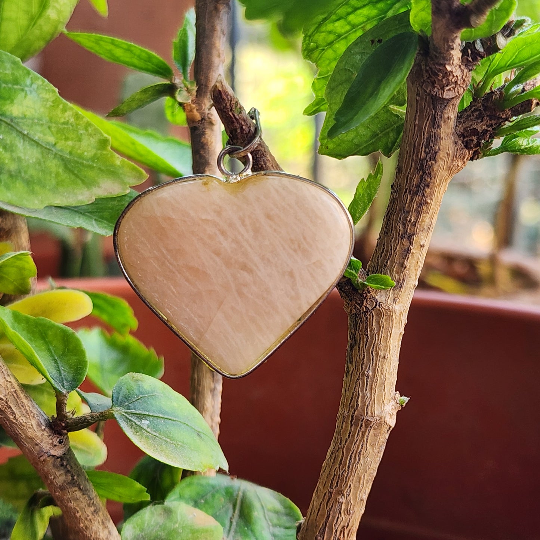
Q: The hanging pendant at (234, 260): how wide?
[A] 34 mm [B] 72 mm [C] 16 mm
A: [A] 34 mm
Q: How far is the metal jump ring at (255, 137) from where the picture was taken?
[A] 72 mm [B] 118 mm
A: [B] 118 mm
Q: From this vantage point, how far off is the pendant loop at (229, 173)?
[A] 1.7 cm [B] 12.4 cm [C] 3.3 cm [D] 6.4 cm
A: [B] 12.4 cm
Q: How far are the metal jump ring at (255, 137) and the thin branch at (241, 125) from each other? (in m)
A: 0.003 m.
